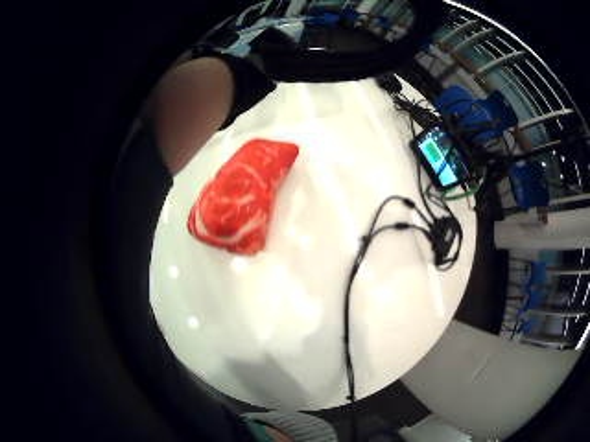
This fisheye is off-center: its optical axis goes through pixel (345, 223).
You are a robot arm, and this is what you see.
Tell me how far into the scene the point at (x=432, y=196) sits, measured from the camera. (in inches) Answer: Estimated at 11.2 in.
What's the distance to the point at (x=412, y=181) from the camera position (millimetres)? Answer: Maybe 272 mm.
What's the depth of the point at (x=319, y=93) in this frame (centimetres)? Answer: Its depth is about 26.6 cm.
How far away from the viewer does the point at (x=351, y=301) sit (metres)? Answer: Maybe 0.204 m.
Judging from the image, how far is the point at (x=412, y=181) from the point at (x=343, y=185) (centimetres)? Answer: It's about 14.0 cm.
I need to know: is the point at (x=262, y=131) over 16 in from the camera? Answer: Nope
